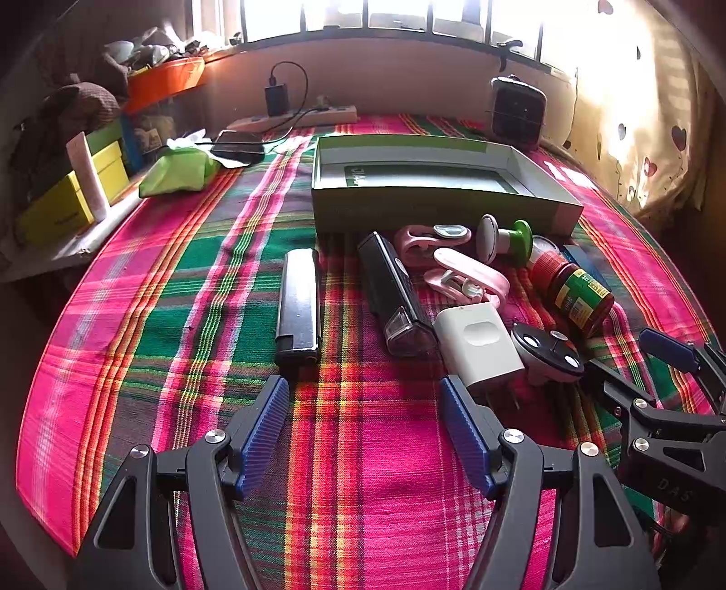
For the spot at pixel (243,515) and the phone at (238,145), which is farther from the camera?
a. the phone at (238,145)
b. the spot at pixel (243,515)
a.
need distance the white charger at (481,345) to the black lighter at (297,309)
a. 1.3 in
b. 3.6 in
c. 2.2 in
b.
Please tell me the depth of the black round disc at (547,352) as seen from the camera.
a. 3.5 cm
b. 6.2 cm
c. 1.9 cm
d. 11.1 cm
d.
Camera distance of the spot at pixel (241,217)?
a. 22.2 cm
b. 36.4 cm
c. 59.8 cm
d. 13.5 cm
a.
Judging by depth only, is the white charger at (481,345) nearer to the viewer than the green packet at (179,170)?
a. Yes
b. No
a.
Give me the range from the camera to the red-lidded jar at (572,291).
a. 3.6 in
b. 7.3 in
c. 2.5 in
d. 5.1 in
d.
